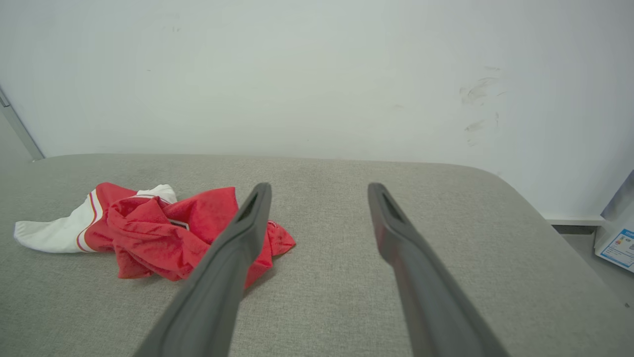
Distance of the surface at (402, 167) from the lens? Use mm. ~488 mm.
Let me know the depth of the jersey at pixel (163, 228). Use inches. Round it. ~9 in.
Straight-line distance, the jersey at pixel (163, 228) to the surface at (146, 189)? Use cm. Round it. ~24 cm.
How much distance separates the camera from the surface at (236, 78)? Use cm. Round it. ~62 cm.
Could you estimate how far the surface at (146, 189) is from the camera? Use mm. ~411 mm.
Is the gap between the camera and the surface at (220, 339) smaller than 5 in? Yes.
